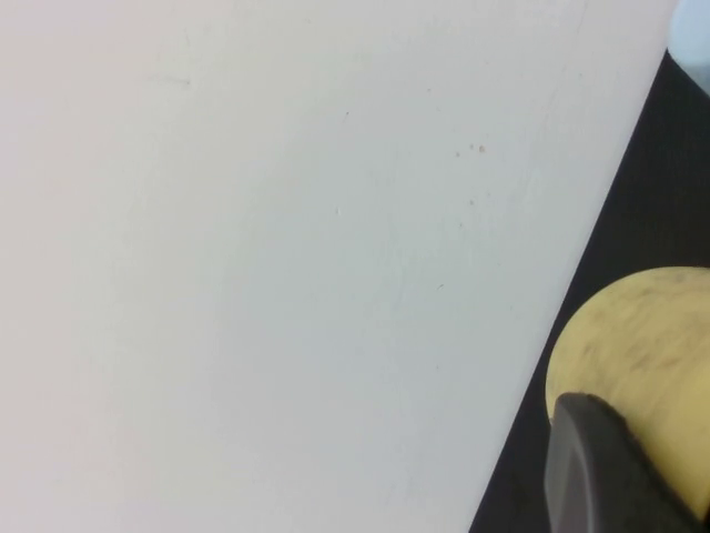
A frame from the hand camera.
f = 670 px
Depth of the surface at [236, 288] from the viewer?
0.478 m
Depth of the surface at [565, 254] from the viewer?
0.586 m
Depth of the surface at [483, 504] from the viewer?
0.625 m
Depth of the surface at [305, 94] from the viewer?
0.455 m
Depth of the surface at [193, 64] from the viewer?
0.422 m
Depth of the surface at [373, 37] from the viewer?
0.462 m
